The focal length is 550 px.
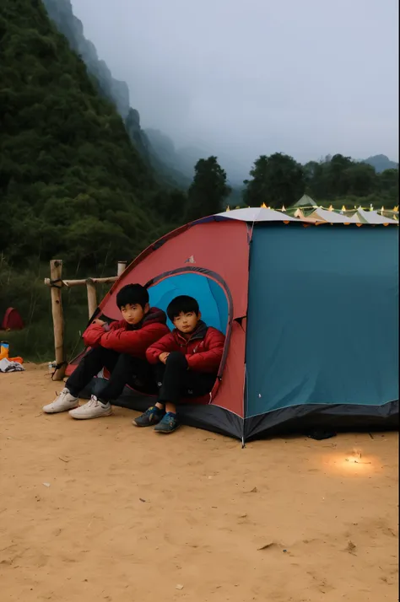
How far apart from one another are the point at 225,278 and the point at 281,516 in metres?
1.77

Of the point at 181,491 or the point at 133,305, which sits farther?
the point at 133,305

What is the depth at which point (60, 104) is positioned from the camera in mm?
23531

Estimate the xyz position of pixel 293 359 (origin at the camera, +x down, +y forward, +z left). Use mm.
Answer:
(372, 3520, -592)

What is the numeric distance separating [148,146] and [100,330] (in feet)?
106

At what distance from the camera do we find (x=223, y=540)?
232cm

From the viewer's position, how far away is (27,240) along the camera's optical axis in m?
17.4

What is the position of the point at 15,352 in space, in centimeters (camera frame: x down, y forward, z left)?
(61, 661, 220)

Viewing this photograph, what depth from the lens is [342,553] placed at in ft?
7.13

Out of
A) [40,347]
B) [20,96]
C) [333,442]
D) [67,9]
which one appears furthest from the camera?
[67,9]

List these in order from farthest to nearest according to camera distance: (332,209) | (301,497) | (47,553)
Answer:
(332,209) → (301,497) → (47,553)

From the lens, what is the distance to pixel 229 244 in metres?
3.95

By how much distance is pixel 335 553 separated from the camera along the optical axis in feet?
7.14

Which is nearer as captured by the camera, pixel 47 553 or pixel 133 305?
pixel 47 553

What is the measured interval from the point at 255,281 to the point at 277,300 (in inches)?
7.8

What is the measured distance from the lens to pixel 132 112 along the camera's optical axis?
34.8 metres

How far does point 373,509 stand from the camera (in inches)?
99.0

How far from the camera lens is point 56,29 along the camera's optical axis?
28328mm

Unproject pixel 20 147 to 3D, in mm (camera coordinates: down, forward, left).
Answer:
(-6032, 21828, 7062)

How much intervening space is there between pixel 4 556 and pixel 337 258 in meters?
2.55

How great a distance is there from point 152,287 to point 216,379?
135 centimetres

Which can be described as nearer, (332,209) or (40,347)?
(332,209)

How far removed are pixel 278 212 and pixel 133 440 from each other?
186cm
